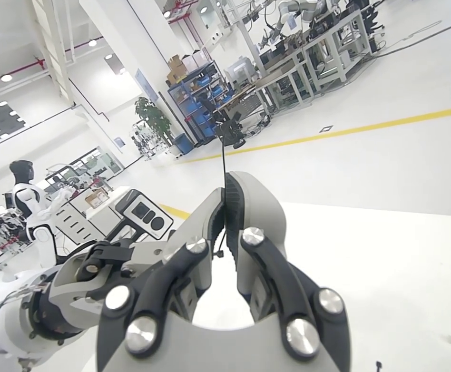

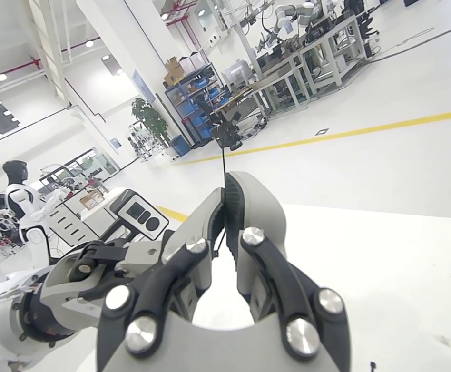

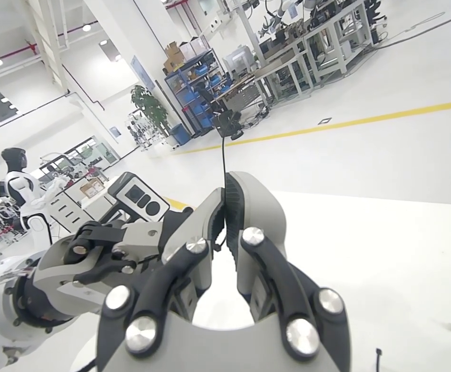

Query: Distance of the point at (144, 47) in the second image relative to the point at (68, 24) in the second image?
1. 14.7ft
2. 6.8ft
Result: 2.
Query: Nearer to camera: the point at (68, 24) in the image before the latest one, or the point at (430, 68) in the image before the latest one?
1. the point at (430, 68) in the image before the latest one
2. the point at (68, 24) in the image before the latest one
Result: 1.
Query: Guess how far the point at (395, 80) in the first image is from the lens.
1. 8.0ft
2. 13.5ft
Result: 1.
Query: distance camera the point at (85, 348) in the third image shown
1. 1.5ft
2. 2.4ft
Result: 1.
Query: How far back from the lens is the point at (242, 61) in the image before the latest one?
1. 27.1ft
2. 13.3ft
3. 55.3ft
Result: 2.
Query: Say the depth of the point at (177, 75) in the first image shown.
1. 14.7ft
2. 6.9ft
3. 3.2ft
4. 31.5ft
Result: 1.
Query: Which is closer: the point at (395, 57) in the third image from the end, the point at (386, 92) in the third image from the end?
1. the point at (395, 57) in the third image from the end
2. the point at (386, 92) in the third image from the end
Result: 2.
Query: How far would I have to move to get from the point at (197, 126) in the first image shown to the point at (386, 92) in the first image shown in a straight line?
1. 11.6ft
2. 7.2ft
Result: 1.
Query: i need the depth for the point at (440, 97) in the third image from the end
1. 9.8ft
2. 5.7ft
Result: 2.
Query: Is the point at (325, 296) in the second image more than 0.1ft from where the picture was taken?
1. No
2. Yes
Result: 2.
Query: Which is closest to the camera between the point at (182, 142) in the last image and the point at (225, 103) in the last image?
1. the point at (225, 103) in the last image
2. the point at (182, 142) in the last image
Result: 1.
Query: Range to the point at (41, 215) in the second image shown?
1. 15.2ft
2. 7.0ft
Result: 2.
